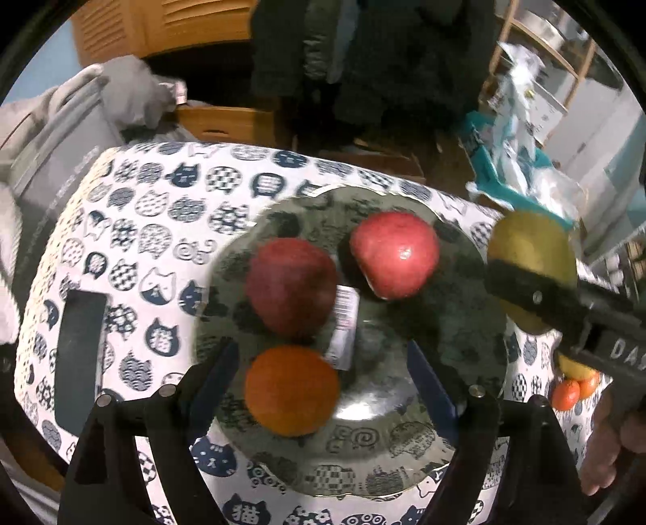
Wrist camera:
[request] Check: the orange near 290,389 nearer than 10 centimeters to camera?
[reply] no
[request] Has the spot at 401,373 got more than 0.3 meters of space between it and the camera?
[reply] no
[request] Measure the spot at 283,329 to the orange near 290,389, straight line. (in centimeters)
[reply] 4.1 centimeters
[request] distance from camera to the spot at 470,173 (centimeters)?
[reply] 40.6 centimeters
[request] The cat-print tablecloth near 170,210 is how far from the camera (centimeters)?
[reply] 22.7 centimeters
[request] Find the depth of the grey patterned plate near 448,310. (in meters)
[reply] 0.215 meters
